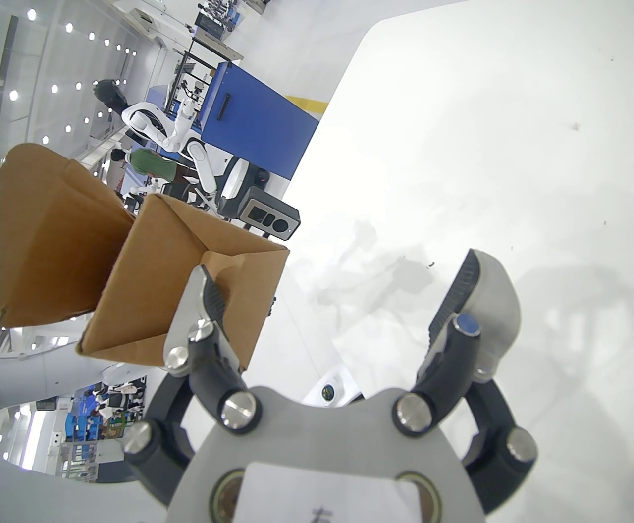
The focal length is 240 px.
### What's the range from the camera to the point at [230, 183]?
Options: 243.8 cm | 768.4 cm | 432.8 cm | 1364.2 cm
243.8 cm

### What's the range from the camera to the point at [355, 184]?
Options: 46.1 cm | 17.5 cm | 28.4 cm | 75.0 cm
46.1 cm

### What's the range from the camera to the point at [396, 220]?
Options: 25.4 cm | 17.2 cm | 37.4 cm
37.4 cm

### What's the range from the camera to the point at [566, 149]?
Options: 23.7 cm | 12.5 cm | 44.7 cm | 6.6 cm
23.7 cm

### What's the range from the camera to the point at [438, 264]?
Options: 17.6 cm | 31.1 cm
31.1 cm

